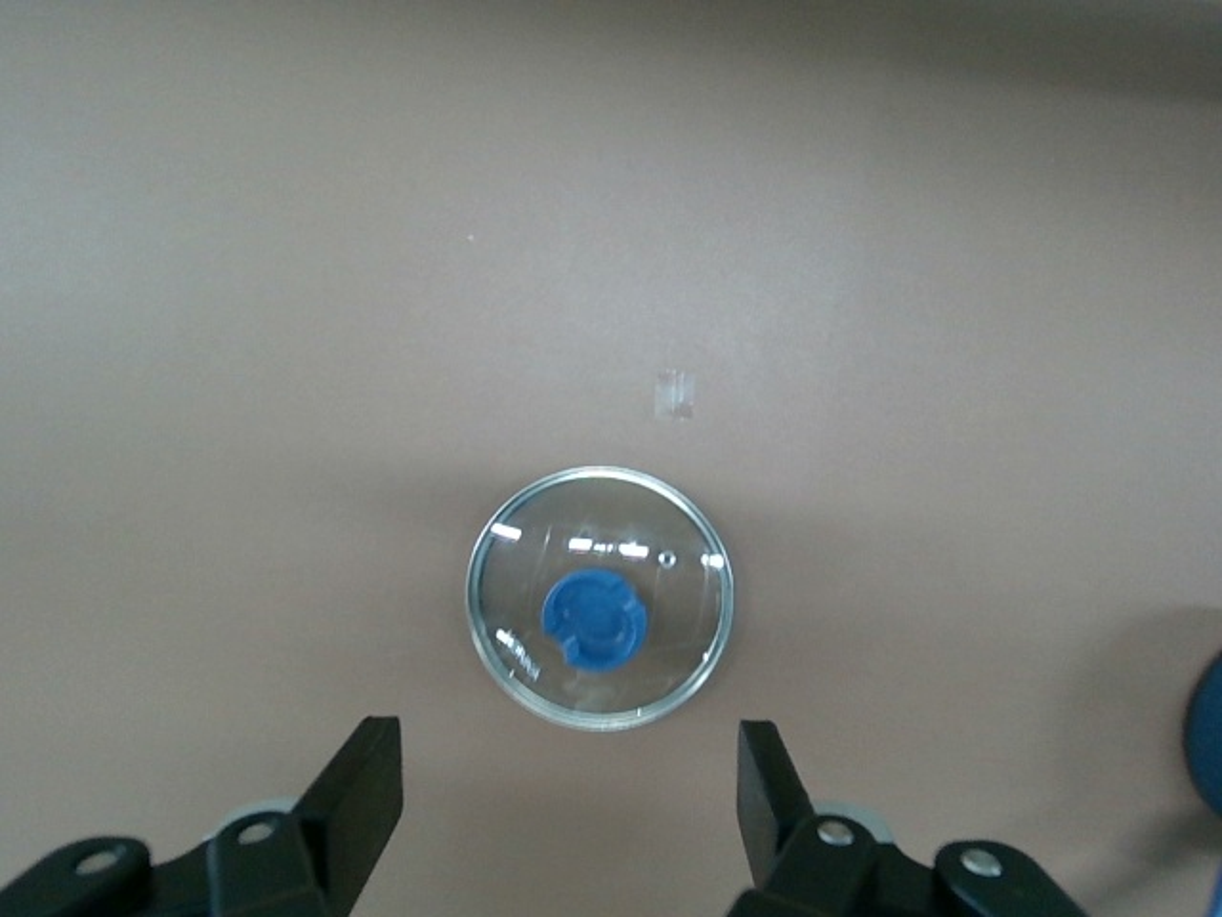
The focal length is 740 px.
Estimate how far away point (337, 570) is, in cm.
48.6
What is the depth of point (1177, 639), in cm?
46.8
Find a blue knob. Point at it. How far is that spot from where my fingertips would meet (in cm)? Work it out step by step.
Where the fingertips would meet: at (570, 746), depth ≈ 16.4 cm
Blue knob: at (596, 616), depth ≈ 43.3 cm
Forward = object depth − fingertip depth = 43.3 − 16.4 = 26.9 cm
Right of the fingertips ≈ -0.1 cm
Down from the fingertips ≈ 2.5 cm
Distance = √(forward² + right² + down²) = √(26.9² + (-0.1)² + 2.5²) = 27.0 cm
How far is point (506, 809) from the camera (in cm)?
49.8
